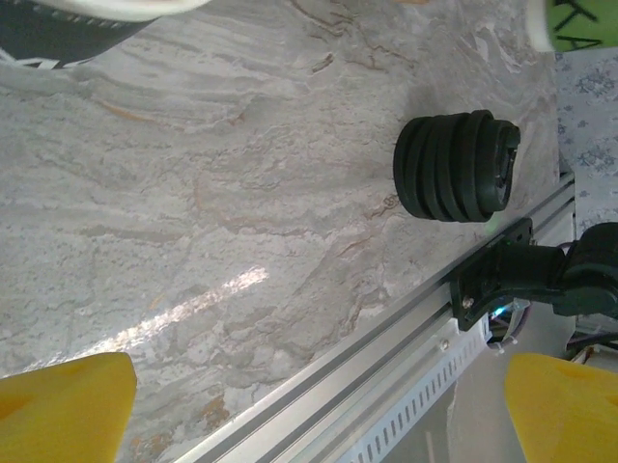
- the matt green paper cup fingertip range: 32 centimetres.
